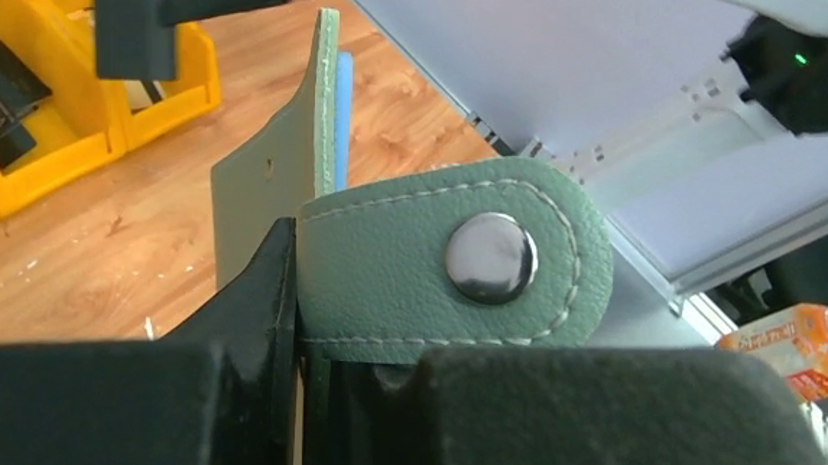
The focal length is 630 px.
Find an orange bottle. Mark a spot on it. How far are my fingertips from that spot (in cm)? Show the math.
Where the fingertips would meet: pixel (323, 236), depth ≈ 14.9 cm
Orange bottle: pixel (814, 342), depth ≈ 71.4 cm
Forward = object depth − fingertip depth = 71.4 − 14.9 = 56.5 cm
Right of the fingertips ≈ 56.7 cm
Down from the fingertips ≈ 19.6 cm
Distance = √(forward² + right² + down²) = √(56.5² + 56.7² + 19.6²) = 82.4 cm
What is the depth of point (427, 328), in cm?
8.0
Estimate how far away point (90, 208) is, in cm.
52.6
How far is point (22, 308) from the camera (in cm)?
45.5
